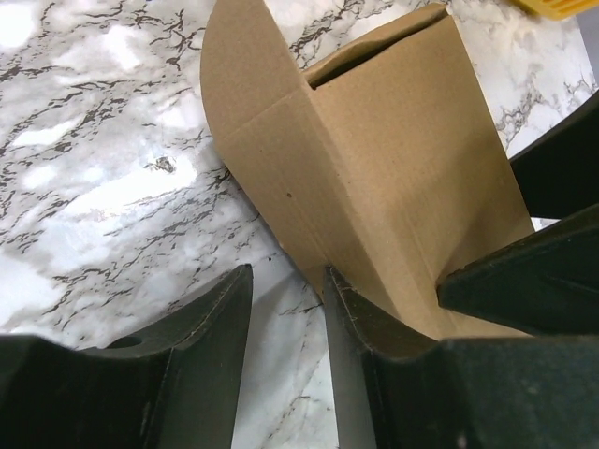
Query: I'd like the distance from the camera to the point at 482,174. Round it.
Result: Estimated at 17 cm.
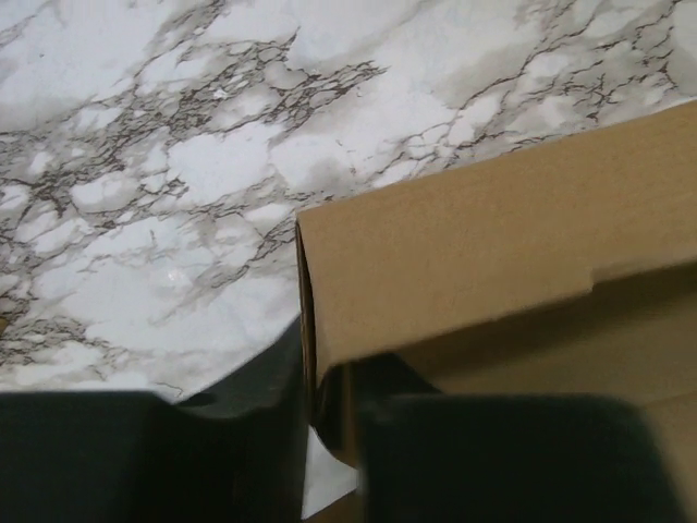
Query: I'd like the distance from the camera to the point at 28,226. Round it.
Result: Estimated at 23 cm.
